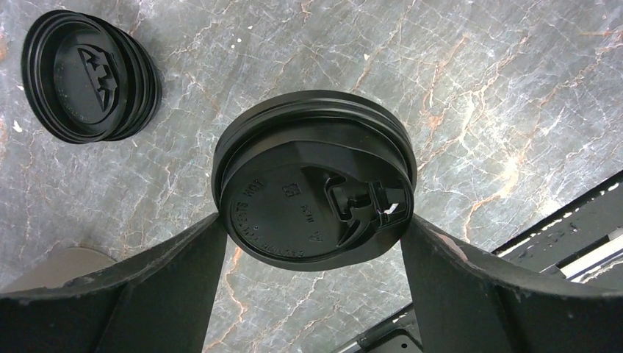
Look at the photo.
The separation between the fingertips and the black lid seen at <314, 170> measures 1.6 in.
